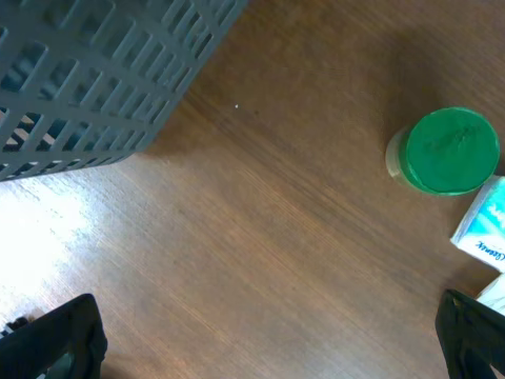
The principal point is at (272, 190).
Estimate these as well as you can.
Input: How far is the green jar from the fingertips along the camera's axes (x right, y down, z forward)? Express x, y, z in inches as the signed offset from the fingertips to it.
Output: (5.0, -2.4, 6.2)
